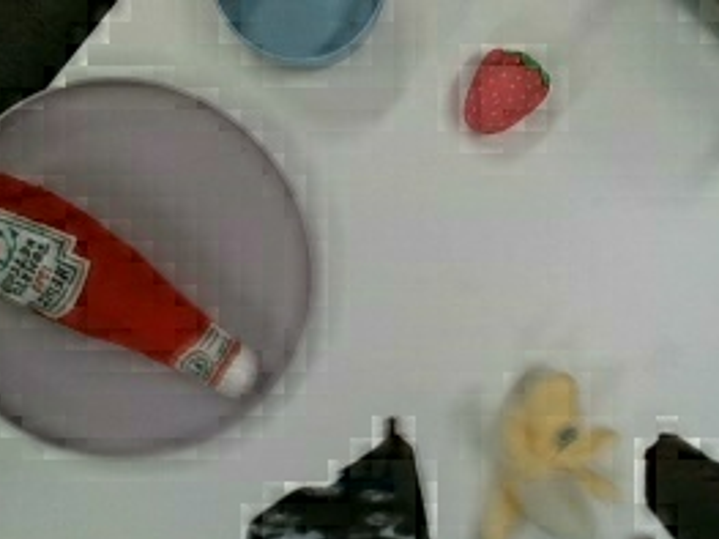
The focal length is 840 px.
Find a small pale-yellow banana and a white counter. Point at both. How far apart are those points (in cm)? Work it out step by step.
Small pale-yellow banana: at (548, 452), depth ≈ 57.4 cm
White counter: at (630, 288), depth ≈ 57.9 cm
Offset across the image ≈ 12.6 cm
Depth offset = 57.9 - 57.4 = 0.5 cm
Total distance = sqrt(offset across the image^2 + depth offset^2) = sqrt(12.6^2 + 0.5^2) = 12.6 cm
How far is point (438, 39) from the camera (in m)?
0.59
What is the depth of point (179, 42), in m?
0.59
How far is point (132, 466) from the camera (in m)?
0.57
